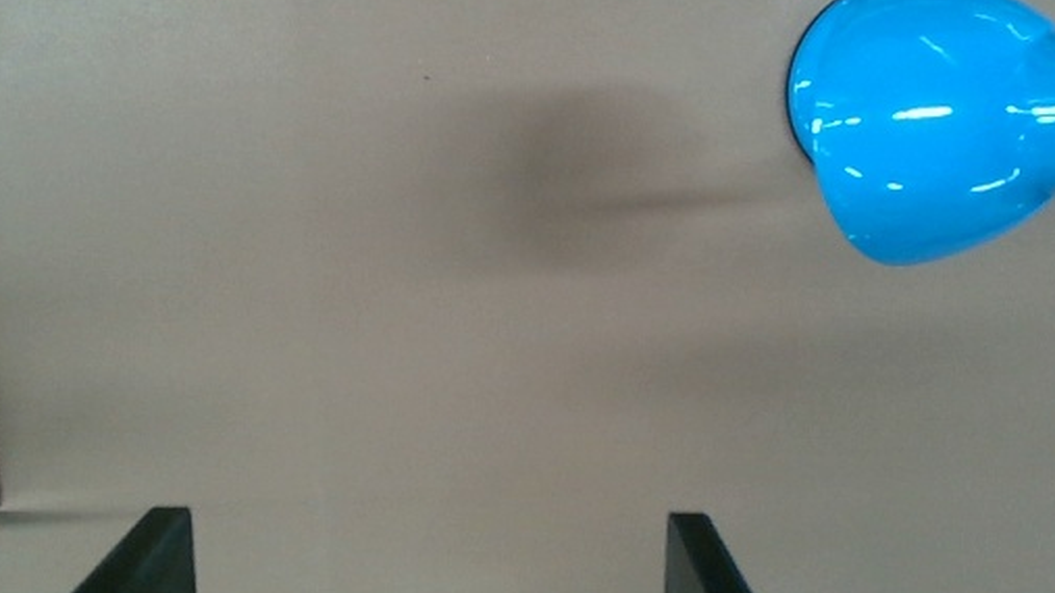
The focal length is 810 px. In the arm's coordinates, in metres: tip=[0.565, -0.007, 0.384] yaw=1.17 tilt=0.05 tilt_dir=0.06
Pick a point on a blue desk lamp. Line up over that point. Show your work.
Blue desk lamp: at (920, 121)
Where the gripper would land: (456, 233)
Gap right in the image: about 0.177 m
Gap up in the image: about 0.077 m
Image right, in the arm's axes = (cos(yaw), sin(yaw)) = (cos(1.17), sin(1.17)) = (0.390, 0.921)
Image up, in the arm's axes = (-sin(yaw), cos(yaw)) = (-0.921, 0.390)
Move = gap right * image right + gap up * image up = 0.177 * (0.390, 0.921) + 0.077 * (-0.921, 0.390) = (-0.002, 0.193) m
Target = tip + move = (0.565, -0.007) + (-0.002, 0.193) = (0.563, 0.186) m
Length of the move = sqrt((-0.002)^2 + 0.193^2) = 0.193 m
Already lined up (within 0.02 m)? 0.193 >= 0.02, so no
